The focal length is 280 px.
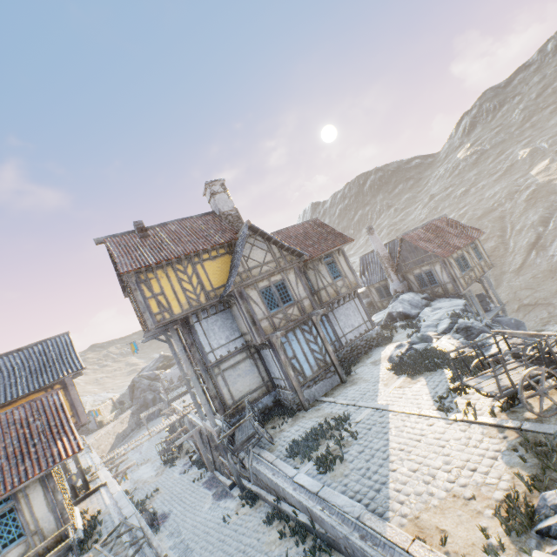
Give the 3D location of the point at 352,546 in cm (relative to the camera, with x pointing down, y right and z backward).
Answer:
(589, 163, -611)

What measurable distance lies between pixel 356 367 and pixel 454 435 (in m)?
8.72

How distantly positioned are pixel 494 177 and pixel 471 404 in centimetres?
7737

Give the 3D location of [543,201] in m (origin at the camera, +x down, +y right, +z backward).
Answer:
(-12.44, 42.79, -44.97)

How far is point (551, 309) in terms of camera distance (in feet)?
100

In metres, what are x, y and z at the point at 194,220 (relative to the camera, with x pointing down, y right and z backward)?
(-3.77, -5.47, -18.12)

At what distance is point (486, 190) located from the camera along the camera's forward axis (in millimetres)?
62781

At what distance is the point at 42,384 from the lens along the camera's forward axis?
16.3 m

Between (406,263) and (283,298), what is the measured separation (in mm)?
14083

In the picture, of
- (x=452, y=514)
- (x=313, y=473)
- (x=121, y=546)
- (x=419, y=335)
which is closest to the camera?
(x=452, y=514)

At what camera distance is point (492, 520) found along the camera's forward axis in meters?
5.20

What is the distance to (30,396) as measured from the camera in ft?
52.7

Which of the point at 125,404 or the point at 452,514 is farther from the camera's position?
the point at 125,404

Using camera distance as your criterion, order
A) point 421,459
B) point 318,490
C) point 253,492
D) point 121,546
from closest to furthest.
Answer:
point 421,459
point 318,490
point 121,546
point 253,492

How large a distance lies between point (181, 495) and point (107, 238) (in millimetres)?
17241

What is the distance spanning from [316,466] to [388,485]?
9.15 ft

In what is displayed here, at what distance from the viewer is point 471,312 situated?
707 inches

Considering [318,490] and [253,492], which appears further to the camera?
[253,492]

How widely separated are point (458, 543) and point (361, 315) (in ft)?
46.7

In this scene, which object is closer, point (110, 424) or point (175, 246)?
point (175, 246)

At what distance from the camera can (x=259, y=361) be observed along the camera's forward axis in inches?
637

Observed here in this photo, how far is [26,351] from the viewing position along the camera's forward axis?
18.0m

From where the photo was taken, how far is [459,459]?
686 centimetres
